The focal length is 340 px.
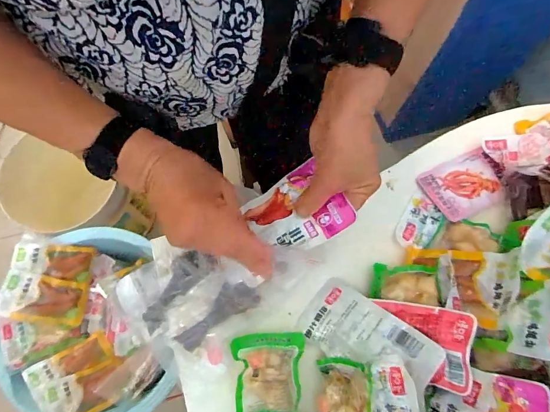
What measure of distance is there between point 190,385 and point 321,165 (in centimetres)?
27.1

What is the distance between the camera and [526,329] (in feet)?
1.05

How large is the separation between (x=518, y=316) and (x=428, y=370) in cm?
10.6

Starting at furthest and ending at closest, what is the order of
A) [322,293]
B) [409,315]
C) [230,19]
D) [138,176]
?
1. [322,293]
2. [409,315]
3. [138,176]
4. [230,19]

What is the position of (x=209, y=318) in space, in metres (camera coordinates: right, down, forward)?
(-0.073, 0.126, 0.372)

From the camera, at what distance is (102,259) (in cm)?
70.6

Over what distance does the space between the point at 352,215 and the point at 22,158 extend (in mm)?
898

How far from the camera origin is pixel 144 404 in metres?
0.59

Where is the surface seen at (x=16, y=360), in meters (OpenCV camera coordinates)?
(-0.455, 0.273, 0.583)

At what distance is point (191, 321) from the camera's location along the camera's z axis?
0.37m

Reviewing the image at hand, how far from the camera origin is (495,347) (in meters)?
0.33

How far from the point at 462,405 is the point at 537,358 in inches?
3.14

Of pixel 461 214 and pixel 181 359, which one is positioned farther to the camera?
pixel 461 214

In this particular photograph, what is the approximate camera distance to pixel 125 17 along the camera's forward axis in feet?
0.81

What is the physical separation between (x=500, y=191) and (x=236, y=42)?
0.38 metres

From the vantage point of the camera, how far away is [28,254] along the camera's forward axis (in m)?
0.62

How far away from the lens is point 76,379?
1.963 ft

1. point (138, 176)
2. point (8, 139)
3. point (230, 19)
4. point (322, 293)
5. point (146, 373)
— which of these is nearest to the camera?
point (230, 19)

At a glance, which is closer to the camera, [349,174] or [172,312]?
[349,174]

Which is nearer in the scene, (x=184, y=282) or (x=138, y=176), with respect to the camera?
(x=138, y=176)

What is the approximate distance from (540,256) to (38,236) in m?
0.77

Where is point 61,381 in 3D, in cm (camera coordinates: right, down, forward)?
(-38.0, 31.2, 58.7)

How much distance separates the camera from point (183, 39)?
268 millimetres
